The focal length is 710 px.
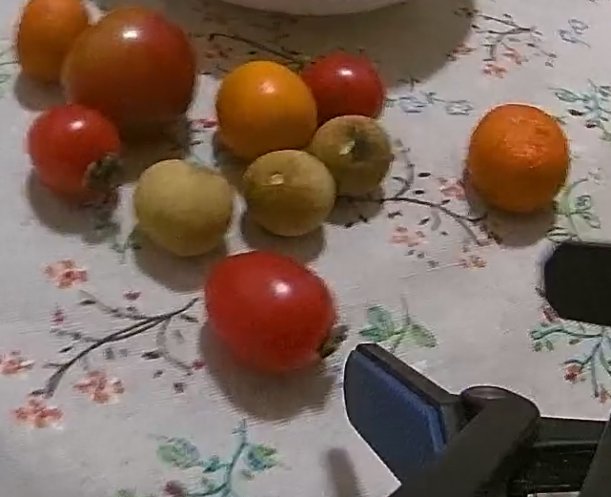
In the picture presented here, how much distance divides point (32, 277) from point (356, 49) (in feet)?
0.523

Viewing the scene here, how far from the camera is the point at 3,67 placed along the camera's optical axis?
240 mm

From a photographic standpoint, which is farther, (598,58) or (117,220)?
(598,58)

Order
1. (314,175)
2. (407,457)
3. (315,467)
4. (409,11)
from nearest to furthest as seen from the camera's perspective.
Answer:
(407,457), (315,467), (314,175), (409,11)

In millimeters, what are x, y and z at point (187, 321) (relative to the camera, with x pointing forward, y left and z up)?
(194, 32, -20)

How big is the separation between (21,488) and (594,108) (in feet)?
0.841

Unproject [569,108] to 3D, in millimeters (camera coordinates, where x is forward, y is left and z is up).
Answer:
(280, -113, 55)

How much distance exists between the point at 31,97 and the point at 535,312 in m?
0.185

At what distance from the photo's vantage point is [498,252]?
229 mm

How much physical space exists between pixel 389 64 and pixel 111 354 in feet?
0.537

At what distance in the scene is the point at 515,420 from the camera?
9.8cm

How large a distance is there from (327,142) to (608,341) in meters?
0.113

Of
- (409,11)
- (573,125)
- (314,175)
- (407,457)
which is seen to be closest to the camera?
(407,457)

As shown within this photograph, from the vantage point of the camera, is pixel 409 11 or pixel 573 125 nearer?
pixel 573 125

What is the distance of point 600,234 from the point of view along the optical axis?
0.241 metres

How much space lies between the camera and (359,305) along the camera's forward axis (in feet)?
0.684

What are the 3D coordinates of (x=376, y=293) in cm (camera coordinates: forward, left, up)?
(21.2, -2.1, -1.3)

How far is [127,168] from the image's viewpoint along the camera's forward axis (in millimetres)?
222

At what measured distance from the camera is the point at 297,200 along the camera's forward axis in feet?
0.672

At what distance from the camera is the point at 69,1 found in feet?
0.739

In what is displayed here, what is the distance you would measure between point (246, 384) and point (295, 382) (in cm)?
1.4

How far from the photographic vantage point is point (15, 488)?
15.3 centimetres

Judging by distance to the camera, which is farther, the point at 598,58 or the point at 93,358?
the point at 598,58
